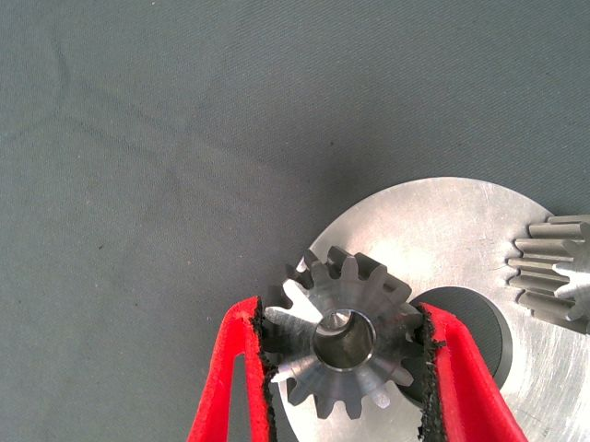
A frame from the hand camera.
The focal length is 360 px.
Input: Distance between the point at (31, 259) and the point at (118, 248) please
I need it in centimetres. Number only.
Output: 3.5
Input: how far between the point at (202, 70) and the point at (77, 92)
I need it in centimetres. Number only.
Output: 5.1
Input: Quick one: depth of the point at (77, 92)? I need it in centimetres. Number only.
Output: 14.3
Input: Is it more than 6 cm from the camera to the point at (118, 248)? (Y/N)
Output: Y
Input: Checking: how far is the point at (67, 110) from my camera right now? I need it in centimetres. Number only.
Output: 14.3
Input: please estimate depth for the point at (76, 115)
I need it in centimetres. Number only.
Output: 14.3
Input: How far away does the point at (31, 259) sit from the point where this was shot? I need it in centimetres. Number only.
Output: 14.3
